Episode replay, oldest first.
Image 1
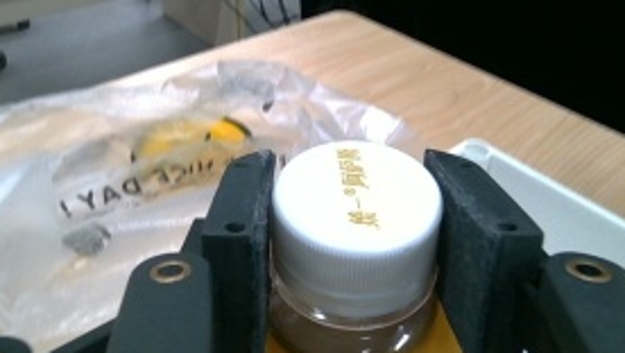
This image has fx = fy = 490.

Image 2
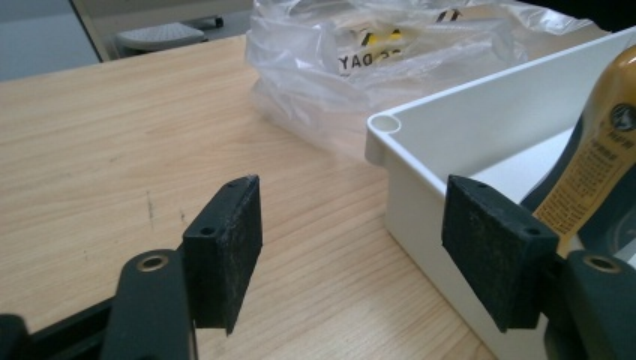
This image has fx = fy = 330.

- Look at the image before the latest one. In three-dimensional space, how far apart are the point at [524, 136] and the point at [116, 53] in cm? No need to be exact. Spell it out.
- one hundred sixty-nine centimetres
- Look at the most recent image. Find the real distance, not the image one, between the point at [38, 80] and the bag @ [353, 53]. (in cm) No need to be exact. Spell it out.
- thirty-seven centimetres
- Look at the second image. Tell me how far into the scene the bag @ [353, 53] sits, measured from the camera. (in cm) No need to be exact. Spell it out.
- thirty-five centimetres
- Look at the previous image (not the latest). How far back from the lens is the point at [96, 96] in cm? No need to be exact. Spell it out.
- thirty-four centimetres
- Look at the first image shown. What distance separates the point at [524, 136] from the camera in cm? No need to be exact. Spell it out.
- forty-seven centimetres
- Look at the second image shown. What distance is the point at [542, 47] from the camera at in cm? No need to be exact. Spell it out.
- thirty-two centimetres
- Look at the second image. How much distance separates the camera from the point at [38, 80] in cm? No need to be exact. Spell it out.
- thirty-eight centimetres
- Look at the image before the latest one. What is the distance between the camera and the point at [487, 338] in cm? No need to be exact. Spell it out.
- eight centimetres
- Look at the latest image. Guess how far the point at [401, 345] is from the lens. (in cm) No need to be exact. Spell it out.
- seventeen centimetres
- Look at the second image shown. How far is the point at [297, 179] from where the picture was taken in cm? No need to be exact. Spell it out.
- twenty-six centimetres
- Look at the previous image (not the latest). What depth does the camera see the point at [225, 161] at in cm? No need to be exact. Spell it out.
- thirty-eight centimetres
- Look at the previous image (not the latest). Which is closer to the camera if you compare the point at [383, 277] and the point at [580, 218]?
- the point at [383, 277]
